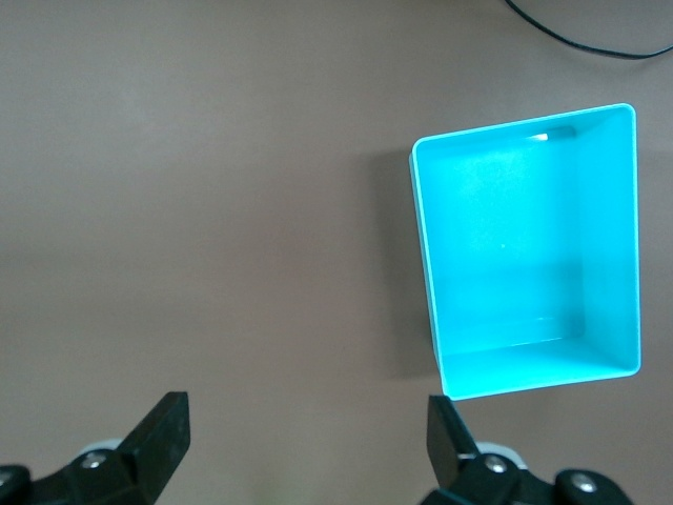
Check whether the spot at [466, 477] lies at a greater depth than the spot at [209, 329].
Answer: No.
Between the spot at [582, 402] and the spot at [32, 49], which is at greater depth?
Answer: spot at [582, 402]
What's the depth to the spot at [186, 17] in centimeters?
Answer: 51.4
If you measured straight from the spot at [209, 329] to the spot at [230, 39] with a ruler, what would you get in centimeters?
Answer: 39.9
Can you measure the spot at [186, 17] to the spot at [582, 402] in centimeters?
Answer: 77.7
So how far away from us is the spot at [261, 55] in this picture in centimeters?
Answer: 52.2
Estimate how far from the lens the spot at [230, 39] is. In centimeters, please.
Answer: 51.8
